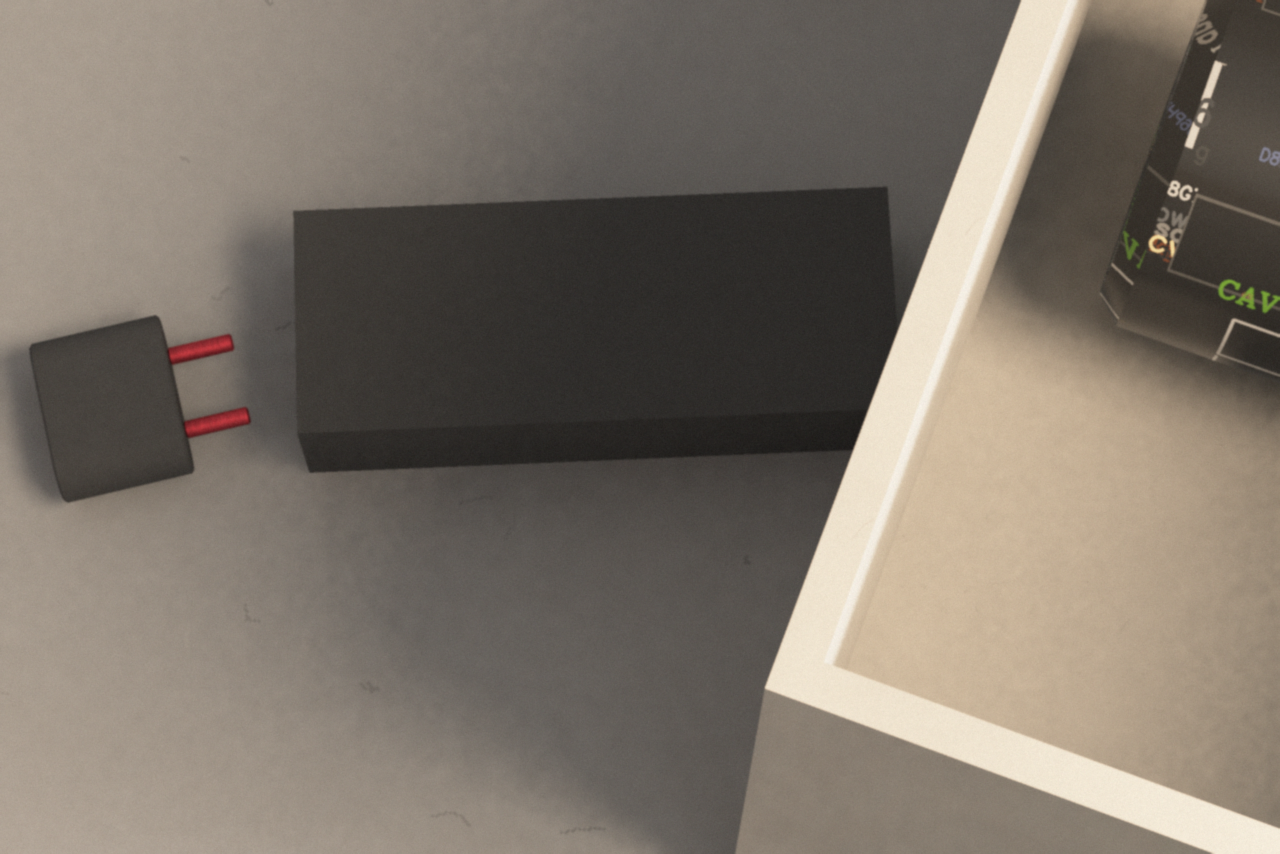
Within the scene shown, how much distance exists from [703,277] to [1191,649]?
0.146m

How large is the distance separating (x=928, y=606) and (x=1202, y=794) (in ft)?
0.255

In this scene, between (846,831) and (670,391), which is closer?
(846,831)

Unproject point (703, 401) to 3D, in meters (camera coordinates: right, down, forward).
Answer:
(0.015, -0.006, 0.813)

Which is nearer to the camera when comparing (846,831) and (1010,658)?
(846,831)

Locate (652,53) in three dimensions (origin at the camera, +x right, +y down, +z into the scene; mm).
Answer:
(3, -94, 874)

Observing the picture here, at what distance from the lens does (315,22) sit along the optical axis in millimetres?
876

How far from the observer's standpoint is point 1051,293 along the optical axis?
853mm

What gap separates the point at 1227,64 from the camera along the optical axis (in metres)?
0.775

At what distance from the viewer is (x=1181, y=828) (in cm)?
59.6

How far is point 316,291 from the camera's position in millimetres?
820

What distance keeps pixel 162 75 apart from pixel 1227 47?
0.877ft

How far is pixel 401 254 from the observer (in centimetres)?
82.3

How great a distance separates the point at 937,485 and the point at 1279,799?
109mm

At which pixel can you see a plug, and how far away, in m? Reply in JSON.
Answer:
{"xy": [120, 406], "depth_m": 0.828}

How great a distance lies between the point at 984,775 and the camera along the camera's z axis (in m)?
0.604

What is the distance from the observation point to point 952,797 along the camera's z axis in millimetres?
629
